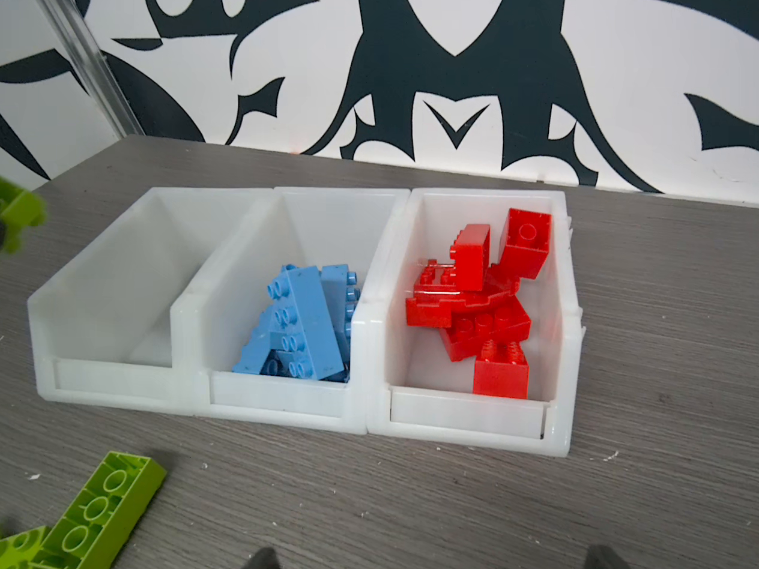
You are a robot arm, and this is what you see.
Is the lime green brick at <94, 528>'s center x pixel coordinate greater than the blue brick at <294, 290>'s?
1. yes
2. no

2

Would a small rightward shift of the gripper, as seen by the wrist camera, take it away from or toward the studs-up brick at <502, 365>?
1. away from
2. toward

2

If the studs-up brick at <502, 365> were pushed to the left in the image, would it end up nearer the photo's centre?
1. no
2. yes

2

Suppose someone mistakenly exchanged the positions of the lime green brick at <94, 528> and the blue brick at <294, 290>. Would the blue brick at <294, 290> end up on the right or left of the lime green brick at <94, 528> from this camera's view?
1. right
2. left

2

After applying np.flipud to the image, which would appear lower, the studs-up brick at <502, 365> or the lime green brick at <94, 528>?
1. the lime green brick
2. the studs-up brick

2

